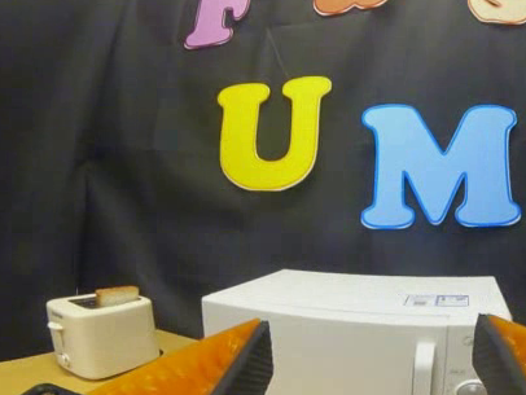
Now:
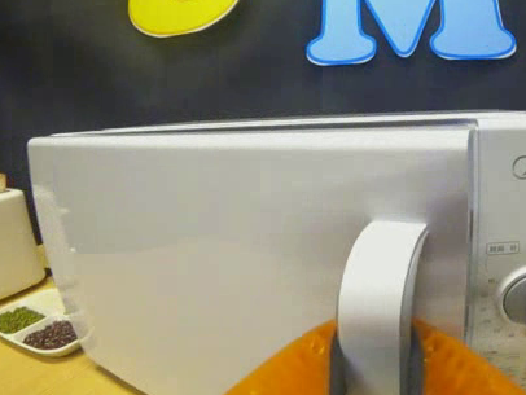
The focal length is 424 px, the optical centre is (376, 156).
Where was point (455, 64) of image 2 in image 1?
[473, 229]
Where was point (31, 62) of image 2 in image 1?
[134, 186]
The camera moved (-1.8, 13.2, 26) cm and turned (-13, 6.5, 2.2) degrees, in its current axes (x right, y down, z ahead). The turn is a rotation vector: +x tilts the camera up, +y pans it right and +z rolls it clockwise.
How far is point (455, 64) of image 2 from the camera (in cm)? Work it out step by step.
Same point in image 1: (473, 229)
Lens distortion: too large to triangulate
Depth by eye ≈ 64.0 cm
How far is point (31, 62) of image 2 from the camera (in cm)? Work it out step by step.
Same point in image 1: (134, 186)
Lens distortion: too large to triangulate
Depth by eye ≈ 67.4 cm
